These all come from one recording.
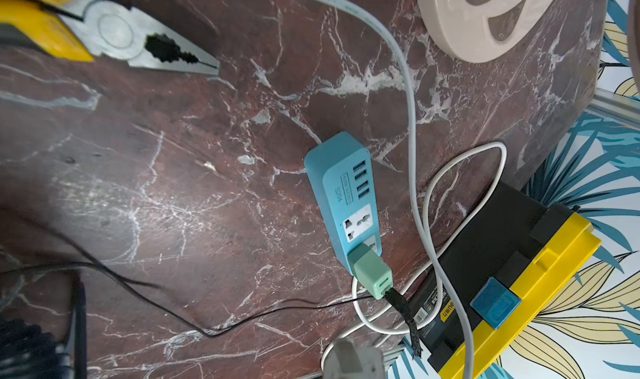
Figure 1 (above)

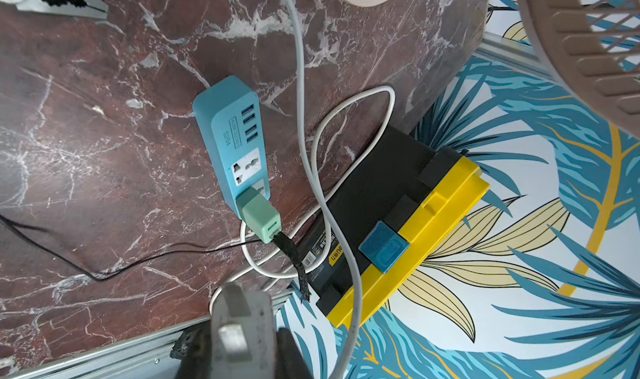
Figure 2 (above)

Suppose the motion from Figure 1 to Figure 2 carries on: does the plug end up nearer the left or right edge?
Left.
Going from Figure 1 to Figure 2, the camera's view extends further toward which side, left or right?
Right.
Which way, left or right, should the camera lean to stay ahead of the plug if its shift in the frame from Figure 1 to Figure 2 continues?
Left.
